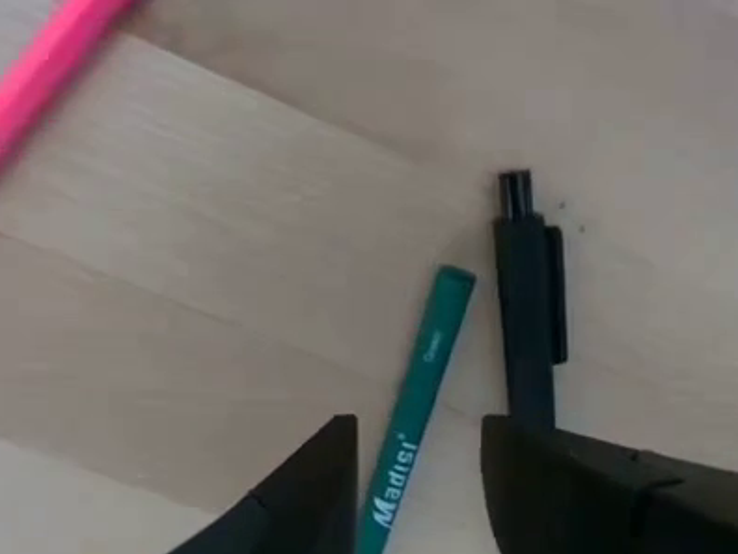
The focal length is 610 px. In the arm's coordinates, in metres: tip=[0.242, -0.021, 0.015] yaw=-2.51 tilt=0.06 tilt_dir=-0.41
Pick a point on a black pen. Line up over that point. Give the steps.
Black pen: pixel (532, 299)
Going straight down, the gripper lands at: (423, 380)
Error right in the image ~ 0.024 m
Error up in the image ~ 0.019 m
Image right, in the arm's axes = (cos(yaw), sin(yaw)) = (cos(-2.51), sin(-2.51)) = (-0.807, -0.590)
Image up, in the arm's axes = (-sin(yaw), cos(yaw)) = (0.590, -0.807)
Move = error right * image right + error up * image up = 0.024 * (-0.807, -0.590) + 0.019 * (0.590, -0.807) = (-0.008, -0.029) m
Target = tip + move = (0.242, -0.021) + (-0.008, -0.029) = (0.234, -0.050) m
Length of the move = sqrt((-0.008)**2 + (-0.029)**2) = 0.030 m
Lined up to begin with (within 0.02 m)? 0.030 >= 0.02, so no
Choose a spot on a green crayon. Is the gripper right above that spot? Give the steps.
Green crayon: pixel (403, 459)
Going straight down, the gripper lands at: (423, 380)
Error right in the image ~ -0.003 m
Error up in the image ~ -0.020 m
Image right, in the arm's axes = (cos(yaw), sin(yaw)) = (cos(-2.51), sin(-2.51)) = (-0.807, -0.590)
Image up, in the arm's axes = (-sin(yaw), cos(yaw)) = (0.590, -0.807)
Move = error right * image right + error up * image up = -0.003 * (-0.807, -0.590) + (-0.020) * (0.590, -0.807) = (-0.009, 0.018) m
Target = tip + move = (0.242, -0.021) + (-0.009, 0.018) = (0.233, -0.003) m
Length of the move = sqrt((-0.009)**2 + 0.018**2) = 0.02012 m
Lined up (within 0.02 m)? 0.02012 >= 0.02, so no
